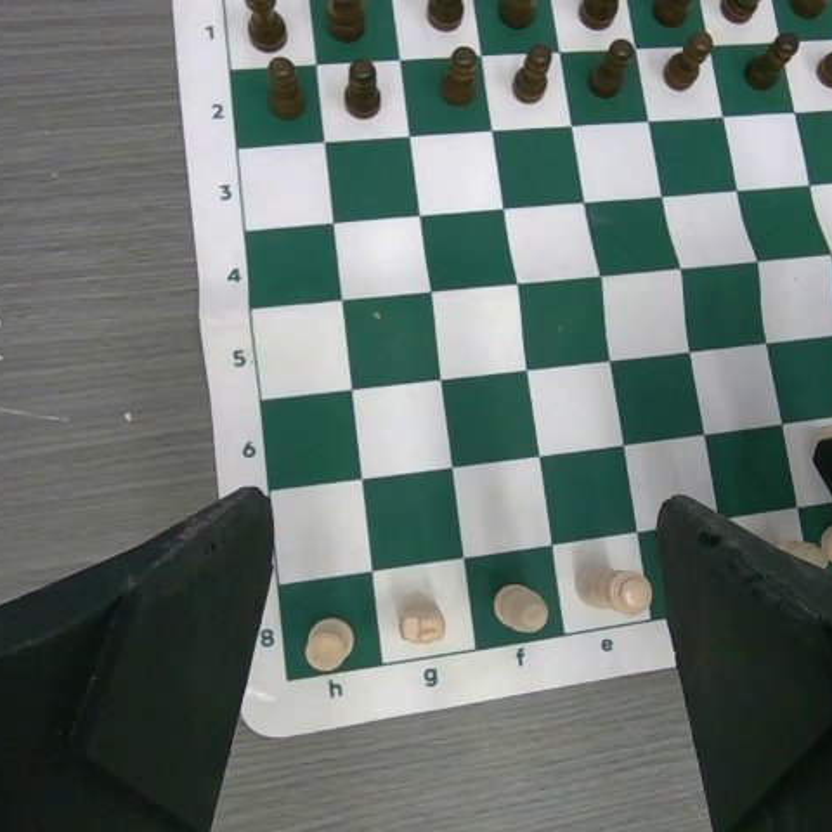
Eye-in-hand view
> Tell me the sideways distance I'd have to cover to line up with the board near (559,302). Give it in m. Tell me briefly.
0.039 metres to the right, roughly.
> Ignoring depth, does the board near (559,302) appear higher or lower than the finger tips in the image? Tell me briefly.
In the image, the board near (559,302) appears higher than the finger tips.
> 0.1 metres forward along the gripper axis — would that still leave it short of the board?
yes
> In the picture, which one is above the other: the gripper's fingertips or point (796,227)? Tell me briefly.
Point (796,227) appears above the gripper's fingertips in the picture.
